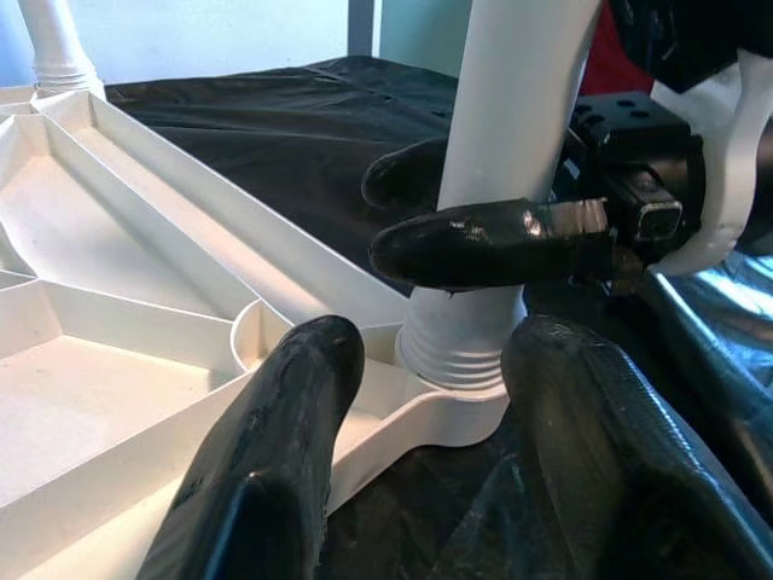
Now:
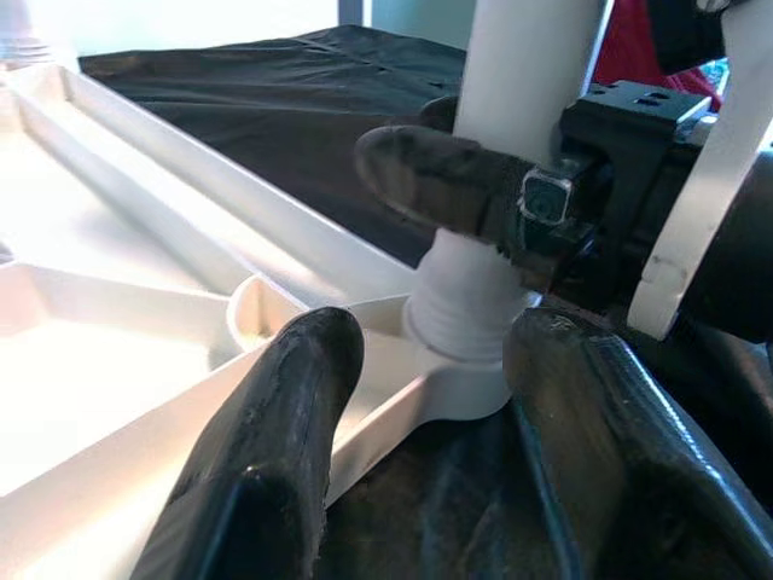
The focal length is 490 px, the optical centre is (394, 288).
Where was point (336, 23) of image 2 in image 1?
[345, 52]
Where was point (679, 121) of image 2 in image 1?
moved
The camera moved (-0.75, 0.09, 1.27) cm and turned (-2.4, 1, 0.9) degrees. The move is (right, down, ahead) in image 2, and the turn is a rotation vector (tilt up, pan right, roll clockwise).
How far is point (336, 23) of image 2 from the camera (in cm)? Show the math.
Same point in image 1: (345, 52)
Lens distortion: small
With the camera's turn undone = (345, 52) rotated by (2.4, -1, -0.9) degrees = (331, 27)
Disparity in x = 331 − 336 = -5 px, too small to triangulate
Depth by eye ≈ 84.0 cm
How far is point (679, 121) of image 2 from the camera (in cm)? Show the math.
Same point in image 1: it moved, so can't triangulate
Depth by eye ≈ 11.1 cm
